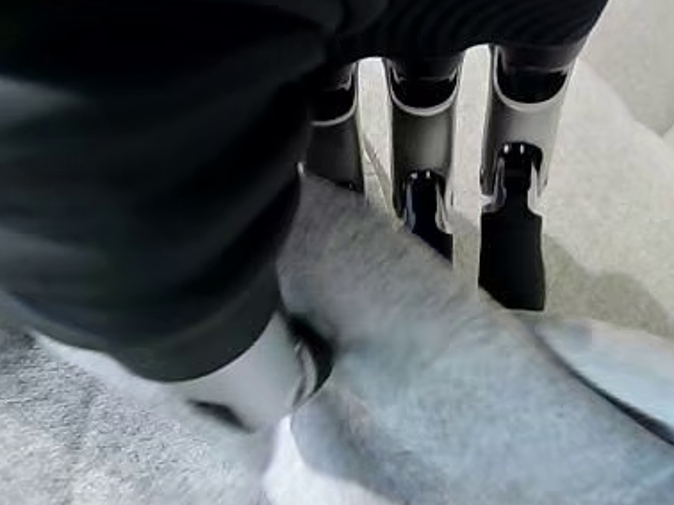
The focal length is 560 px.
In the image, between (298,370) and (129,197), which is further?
(298,370)

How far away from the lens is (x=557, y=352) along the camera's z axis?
0.102m

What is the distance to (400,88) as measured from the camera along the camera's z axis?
119 millimetres

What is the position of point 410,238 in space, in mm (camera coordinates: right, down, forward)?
(15, -3, 113)

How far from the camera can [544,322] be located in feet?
0.342

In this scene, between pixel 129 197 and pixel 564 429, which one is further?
pixel 564 429

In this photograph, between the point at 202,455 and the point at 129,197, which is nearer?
the point at 129,197

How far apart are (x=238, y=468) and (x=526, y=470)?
58mm

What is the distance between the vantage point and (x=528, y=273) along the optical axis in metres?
0.139

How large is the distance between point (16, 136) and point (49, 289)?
2.3cm

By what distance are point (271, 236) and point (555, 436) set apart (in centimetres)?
6.3

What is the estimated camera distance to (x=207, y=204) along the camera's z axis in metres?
0.064

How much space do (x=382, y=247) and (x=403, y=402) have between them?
0.099 feet

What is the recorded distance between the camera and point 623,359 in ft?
0.326

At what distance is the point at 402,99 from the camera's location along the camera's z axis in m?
0.124

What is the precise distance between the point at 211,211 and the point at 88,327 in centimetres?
2.3

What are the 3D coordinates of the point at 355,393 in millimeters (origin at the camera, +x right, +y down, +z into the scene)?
(4, 28, 113)

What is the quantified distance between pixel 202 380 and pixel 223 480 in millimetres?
33

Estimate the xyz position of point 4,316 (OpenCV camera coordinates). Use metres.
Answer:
(-0.071, 0.014, 0.125)

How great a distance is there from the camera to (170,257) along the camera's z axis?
0.066 metres

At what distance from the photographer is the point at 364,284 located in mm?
110
